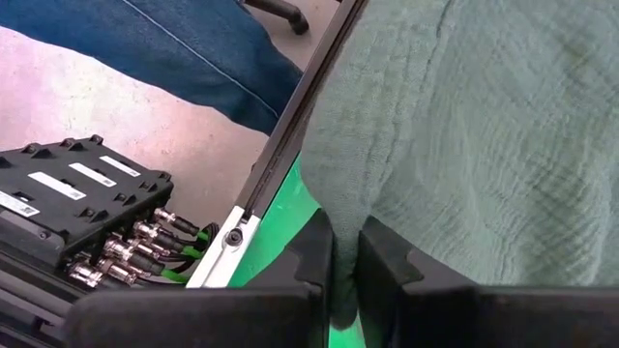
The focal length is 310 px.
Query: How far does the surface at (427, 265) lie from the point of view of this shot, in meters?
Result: 0.065 meters
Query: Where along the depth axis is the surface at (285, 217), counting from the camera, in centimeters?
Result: 20.3 centimeters
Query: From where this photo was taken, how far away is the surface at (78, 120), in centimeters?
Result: 106.8 centimeters
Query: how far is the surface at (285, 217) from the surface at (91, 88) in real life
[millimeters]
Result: 1147 millimeters
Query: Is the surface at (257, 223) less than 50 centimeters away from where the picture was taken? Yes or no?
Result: Yes
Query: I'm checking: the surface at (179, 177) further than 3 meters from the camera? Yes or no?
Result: No
